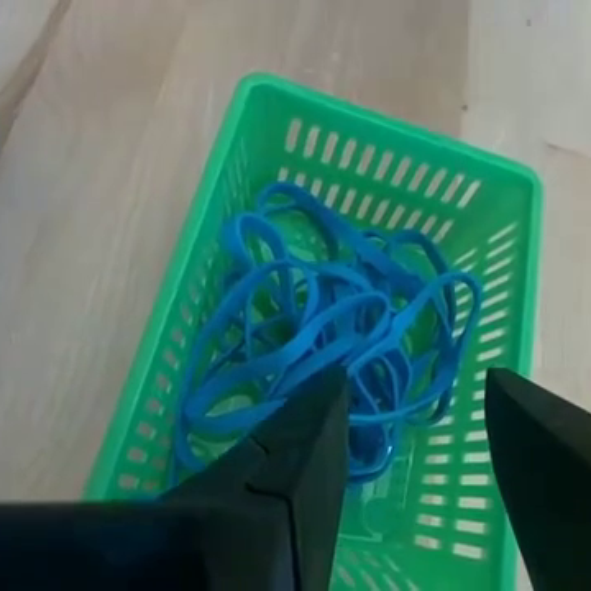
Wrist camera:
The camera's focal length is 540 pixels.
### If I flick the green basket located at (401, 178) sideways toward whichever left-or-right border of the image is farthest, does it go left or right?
left

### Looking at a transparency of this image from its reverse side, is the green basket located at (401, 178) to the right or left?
left

